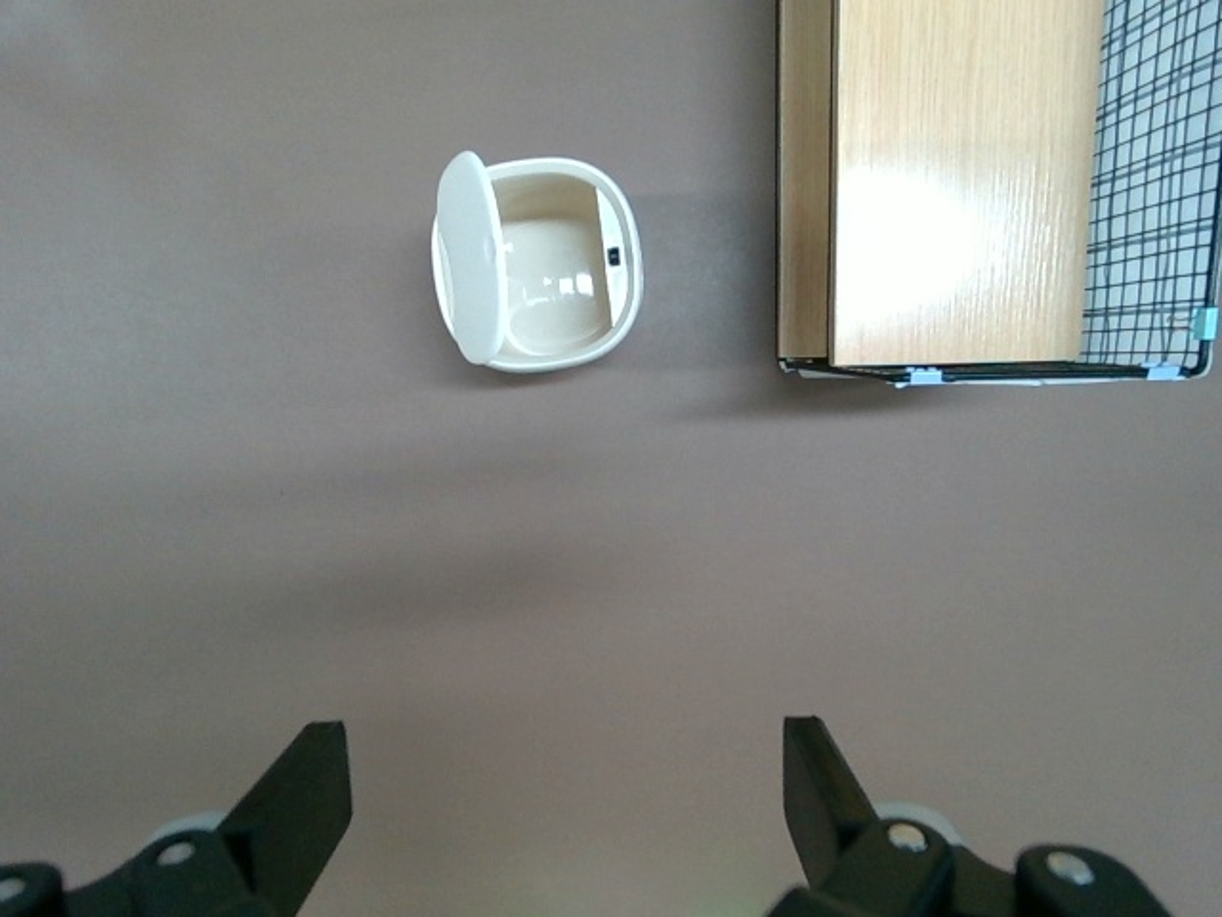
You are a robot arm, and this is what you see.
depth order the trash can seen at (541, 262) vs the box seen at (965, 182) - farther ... The trash can
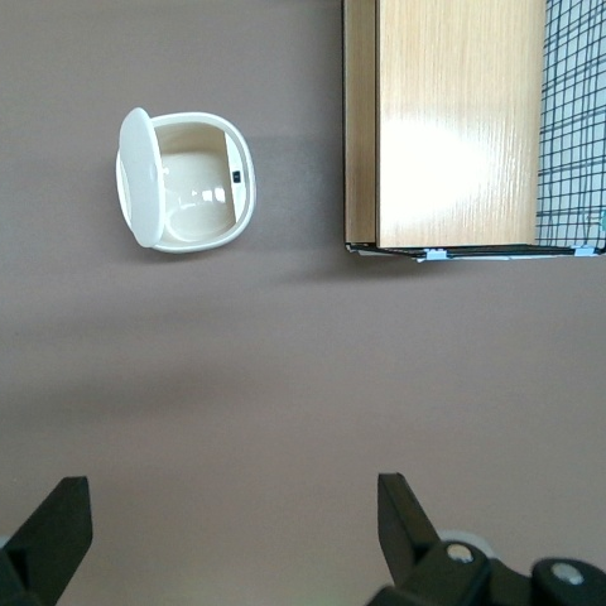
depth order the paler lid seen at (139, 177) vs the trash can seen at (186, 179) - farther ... The trash can
